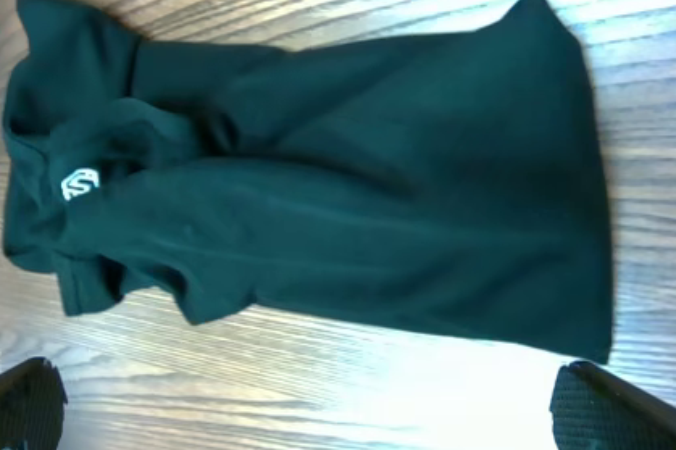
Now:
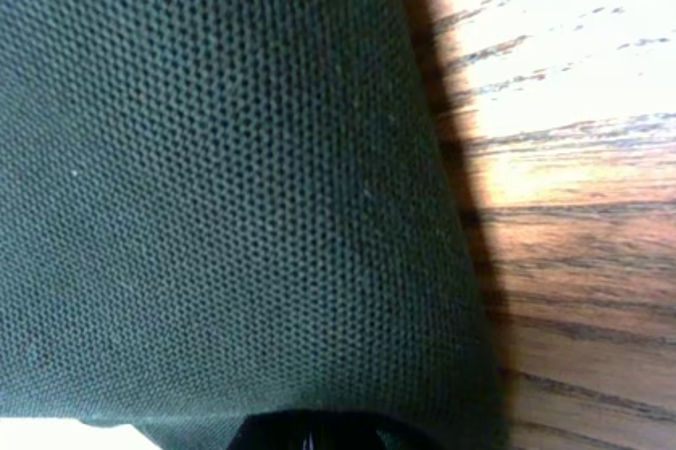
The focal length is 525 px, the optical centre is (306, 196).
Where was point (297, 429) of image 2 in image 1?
on the gripper
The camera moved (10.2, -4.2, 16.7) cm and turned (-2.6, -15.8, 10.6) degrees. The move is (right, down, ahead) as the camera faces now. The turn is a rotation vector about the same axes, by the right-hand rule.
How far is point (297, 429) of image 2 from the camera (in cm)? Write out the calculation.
Match in image 1: it moves with the camera, so can't triangulate
Estimated depth ≈ 6.7 cm
